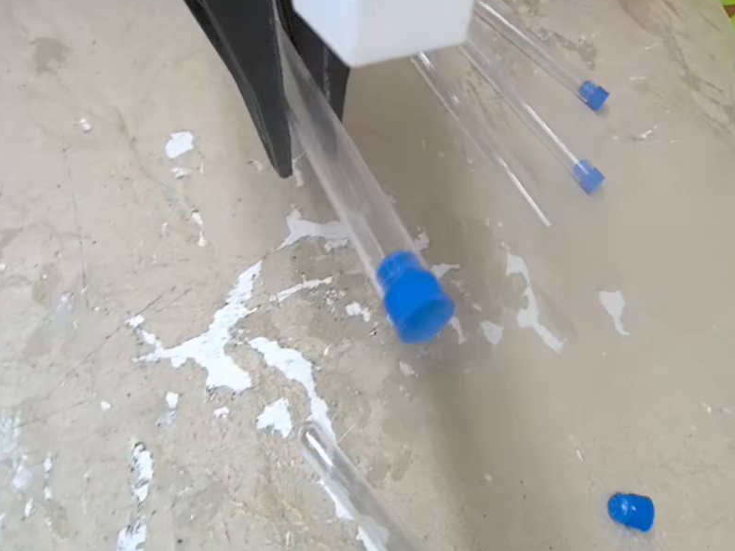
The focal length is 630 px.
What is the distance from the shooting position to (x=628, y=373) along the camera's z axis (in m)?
0.372

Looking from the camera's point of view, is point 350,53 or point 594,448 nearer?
point 350,53

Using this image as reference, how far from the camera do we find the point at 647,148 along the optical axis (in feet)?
1.554

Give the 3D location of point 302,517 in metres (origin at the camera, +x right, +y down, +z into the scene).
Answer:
(-0.026, 0.096, 0.278)

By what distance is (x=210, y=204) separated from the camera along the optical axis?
326mm

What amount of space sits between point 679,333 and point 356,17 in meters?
0.364

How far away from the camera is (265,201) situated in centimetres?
33.7

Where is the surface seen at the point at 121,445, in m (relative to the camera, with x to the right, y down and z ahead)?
(-0.096, 0.063, 0.268)

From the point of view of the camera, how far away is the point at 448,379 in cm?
33.0

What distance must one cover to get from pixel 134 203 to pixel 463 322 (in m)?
0.177

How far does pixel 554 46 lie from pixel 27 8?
35.7 cm

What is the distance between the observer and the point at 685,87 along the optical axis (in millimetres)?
531

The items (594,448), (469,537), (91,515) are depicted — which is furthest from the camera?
(594,448)

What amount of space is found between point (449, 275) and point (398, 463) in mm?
105

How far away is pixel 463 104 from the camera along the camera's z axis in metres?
0.421

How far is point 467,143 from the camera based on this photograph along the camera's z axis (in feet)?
1.335

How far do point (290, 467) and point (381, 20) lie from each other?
8.25 inches

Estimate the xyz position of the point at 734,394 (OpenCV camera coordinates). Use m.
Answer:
(0.246, 0.074, 0.395)

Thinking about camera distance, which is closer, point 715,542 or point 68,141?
point 68,141

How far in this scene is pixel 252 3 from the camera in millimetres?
186

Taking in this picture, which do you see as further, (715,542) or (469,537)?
(715,542)

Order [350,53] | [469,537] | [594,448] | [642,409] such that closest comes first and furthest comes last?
[350,53]
[469,537]
[594,448]
[642,409]

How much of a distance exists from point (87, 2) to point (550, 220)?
295mm
